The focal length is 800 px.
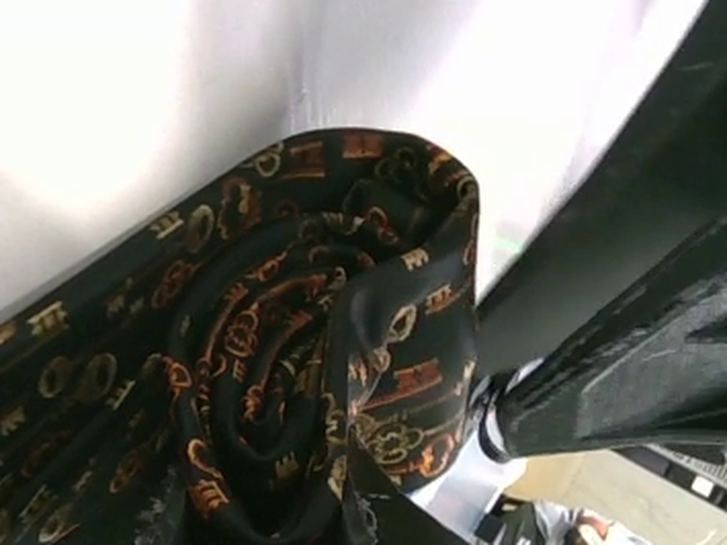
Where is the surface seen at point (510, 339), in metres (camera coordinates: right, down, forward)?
(0.027, 0.013, 0.153)

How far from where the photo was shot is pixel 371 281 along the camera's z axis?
0.424 feet

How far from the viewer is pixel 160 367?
0.422 ft

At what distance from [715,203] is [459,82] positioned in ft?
0.313

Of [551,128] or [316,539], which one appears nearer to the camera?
[316,539]

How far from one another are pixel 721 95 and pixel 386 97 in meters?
0.071

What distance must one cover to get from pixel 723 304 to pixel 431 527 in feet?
0.216

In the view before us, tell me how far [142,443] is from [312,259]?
0.044 metres

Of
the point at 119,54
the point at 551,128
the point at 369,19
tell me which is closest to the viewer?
the point at 119,54

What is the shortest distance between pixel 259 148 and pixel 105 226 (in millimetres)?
38

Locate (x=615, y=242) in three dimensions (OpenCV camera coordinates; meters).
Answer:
(0.043, -0.005, 0.144)

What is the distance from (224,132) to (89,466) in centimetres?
5.8

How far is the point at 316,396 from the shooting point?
0.411 feet

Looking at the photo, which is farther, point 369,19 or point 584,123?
point 584,123

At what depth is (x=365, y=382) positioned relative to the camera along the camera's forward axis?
128 mm

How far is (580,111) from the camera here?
1.228ft

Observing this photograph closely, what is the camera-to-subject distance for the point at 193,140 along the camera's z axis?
0.411ft

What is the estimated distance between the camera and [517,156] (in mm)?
311

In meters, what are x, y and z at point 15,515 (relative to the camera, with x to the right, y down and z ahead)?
(-0.050, 0.035, 0.108)

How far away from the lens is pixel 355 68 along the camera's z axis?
16.4 centimetres

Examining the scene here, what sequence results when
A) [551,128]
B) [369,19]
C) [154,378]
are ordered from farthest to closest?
[551,128] > [369,19] > [154,378]

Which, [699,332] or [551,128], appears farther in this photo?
[551,128]

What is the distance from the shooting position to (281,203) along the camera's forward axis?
0.476ft
